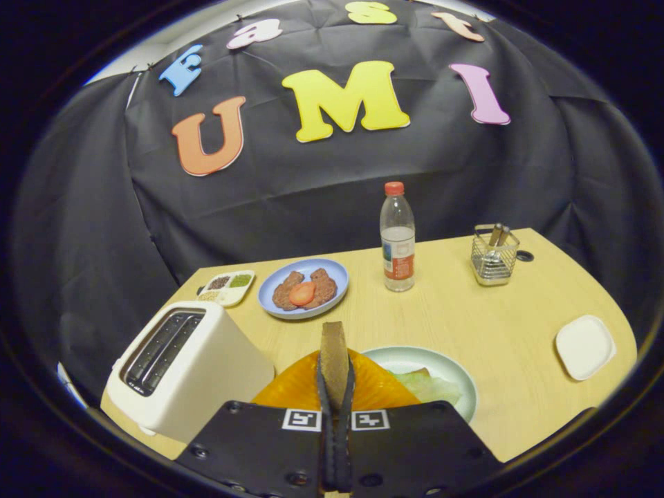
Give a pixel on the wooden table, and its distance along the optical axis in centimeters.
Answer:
(479, 326), 29.1 centimeters

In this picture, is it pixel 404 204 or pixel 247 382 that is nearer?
pixel 247 382

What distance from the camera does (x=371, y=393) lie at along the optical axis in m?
0.082

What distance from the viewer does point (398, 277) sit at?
419 mm

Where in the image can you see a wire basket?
[494, 256]

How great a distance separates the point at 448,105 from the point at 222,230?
94.3 cm

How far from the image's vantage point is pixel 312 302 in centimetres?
43.7

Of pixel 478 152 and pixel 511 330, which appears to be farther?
pixel 478 152

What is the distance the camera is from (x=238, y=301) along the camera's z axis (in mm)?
492

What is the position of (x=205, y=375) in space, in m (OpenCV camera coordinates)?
(-0.123, 0.137, 0.152)

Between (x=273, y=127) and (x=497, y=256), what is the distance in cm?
75.0

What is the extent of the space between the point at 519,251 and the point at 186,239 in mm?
1147

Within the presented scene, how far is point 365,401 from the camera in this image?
0.076 m

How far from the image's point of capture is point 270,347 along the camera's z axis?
36.1cm

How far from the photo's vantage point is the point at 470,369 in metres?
0.224

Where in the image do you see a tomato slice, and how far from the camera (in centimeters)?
(301, 293), 45.5 centimeters

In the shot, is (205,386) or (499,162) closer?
(205,386)

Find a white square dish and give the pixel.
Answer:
[584, 347]

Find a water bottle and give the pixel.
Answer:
(397,238)

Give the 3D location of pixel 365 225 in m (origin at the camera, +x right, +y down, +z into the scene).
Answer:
(0.110, -0.090, 0.727)

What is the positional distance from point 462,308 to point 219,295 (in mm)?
557

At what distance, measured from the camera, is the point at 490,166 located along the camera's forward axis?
1.886 ft
